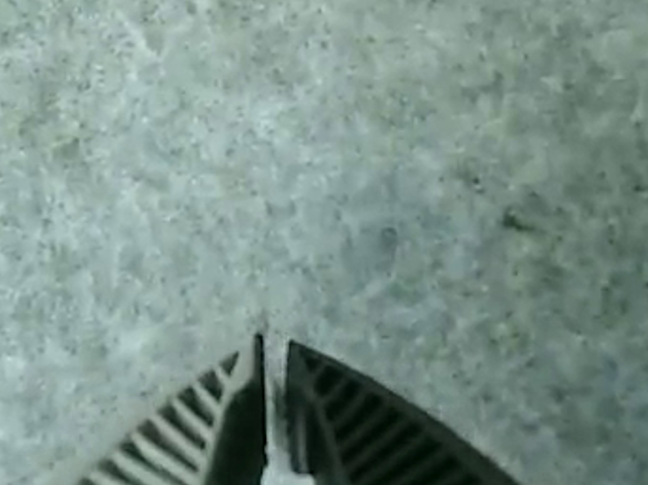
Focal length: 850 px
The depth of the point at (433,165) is 151mm.
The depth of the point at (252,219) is 160mm.
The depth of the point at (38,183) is 173mm.
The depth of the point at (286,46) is 160mm.
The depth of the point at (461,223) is 149mm.
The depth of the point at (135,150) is 167mm.
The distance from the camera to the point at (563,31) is 146mm.
